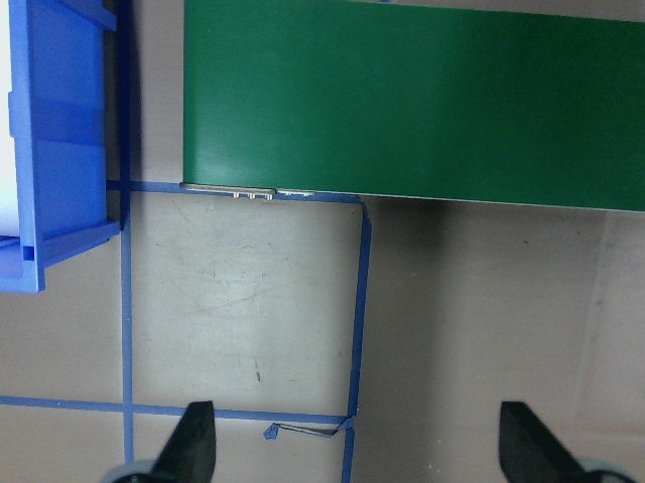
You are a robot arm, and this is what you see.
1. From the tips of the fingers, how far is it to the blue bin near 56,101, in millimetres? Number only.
339
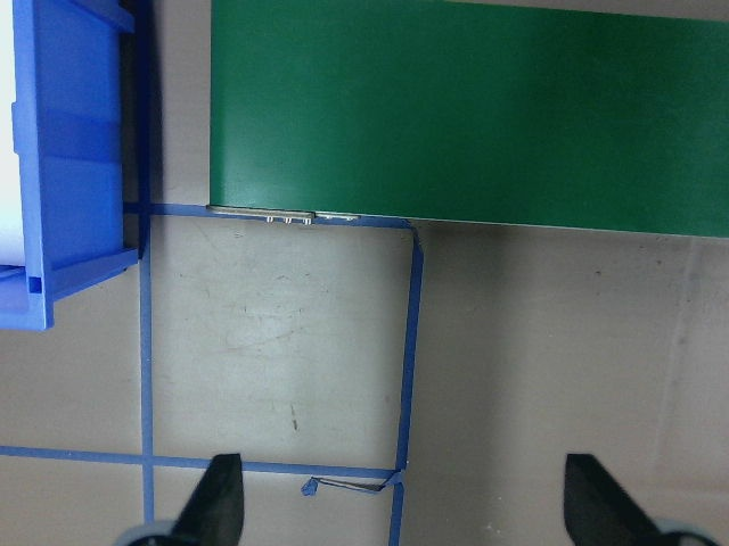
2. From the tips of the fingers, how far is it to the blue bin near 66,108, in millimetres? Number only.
338
